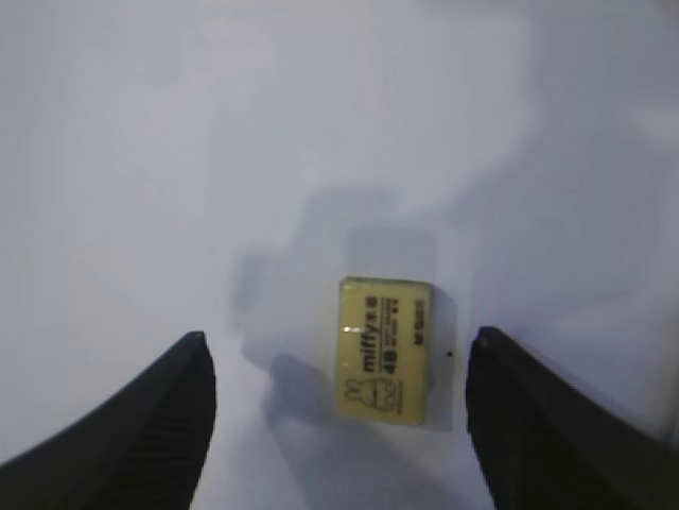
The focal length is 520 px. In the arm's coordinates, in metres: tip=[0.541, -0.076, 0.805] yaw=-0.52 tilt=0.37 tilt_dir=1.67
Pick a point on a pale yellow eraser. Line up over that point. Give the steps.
Pale yellow eraser: pixel (385, 313)
Where the gripper would land: (337, 343)
Gap right in the picture ~ 0.012 m
Gap up in the picture ~ 0.008 m
Picture right, in the arm's axes = (cos(yaw), sin(yaw)) = (cos(-0.52), sin(-0.52)) = (0.868, -0.497)
Picture up, in the arm's axes = (-sin(yaw), cos(yaw)) = (0.497, 0.868)
Move = gap right * picture right + gap up * picture up = 0.012 * (0.868, -0.497) + 0.008 * (0.497, 0.868) = (0.014, 0.001) m
Goal = tip + move = (0.541, -0.076) + (0.014, 0.001) = (0.555, -0.075) m
Length of the move = sqrt(0.014**2 + 0.001**2) = 0.014 m
Already lined up (within 0.02 m)? 0.014 < 0.02, so yes
